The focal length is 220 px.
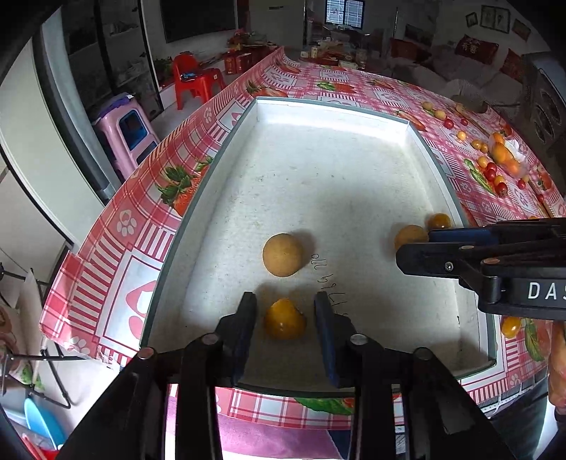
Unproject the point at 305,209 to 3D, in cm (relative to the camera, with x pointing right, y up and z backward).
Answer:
(1.6, 2.6, -17.2)

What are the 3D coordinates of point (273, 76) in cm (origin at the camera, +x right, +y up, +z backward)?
(-2.4, 36.0, -37.4)

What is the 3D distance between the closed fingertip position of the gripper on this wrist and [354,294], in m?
0.04

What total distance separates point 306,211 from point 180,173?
0.382 feet

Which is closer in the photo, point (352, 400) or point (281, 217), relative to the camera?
point (352, 400)

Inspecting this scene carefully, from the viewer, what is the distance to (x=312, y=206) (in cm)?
17.3

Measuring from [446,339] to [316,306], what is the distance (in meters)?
0.11

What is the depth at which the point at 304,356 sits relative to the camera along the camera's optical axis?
11.3cm

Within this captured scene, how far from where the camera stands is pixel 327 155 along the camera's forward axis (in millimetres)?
215

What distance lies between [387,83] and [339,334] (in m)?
0.68

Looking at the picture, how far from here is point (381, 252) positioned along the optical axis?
0.15 m

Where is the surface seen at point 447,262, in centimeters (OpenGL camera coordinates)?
(8.2, -1.0, -8.7)

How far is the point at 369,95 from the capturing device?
363 millimetres

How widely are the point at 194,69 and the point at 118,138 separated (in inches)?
46.77

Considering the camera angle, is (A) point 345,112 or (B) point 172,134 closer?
(B) point 172,134

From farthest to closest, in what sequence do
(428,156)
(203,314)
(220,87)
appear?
1. (220,87)
2. (428,156)
3. (203,314)

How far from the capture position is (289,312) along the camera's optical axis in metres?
0.11

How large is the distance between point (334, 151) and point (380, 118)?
3.72 inches

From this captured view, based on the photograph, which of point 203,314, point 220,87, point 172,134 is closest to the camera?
point 203,314

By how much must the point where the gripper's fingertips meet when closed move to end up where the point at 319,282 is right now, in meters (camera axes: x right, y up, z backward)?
(0.022, 0.009, -0.007)

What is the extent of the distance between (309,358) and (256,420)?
0.05 m

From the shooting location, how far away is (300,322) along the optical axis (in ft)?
0.35

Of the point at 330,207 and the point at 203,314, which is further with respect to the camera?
the point at 330,207

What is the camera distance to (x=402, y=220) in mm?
169

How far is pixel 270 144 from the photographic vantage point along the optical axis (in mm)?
225

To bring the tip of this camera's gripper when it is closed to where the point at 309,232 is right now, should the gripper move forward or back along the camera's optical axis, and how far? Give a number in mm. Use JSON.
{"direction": "forward", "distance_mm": 29}

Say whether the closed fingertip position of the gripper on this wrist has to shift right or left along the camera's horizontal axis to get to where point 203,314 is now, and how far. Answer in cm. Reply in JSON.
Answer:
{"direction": "left", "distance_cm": 5.1}
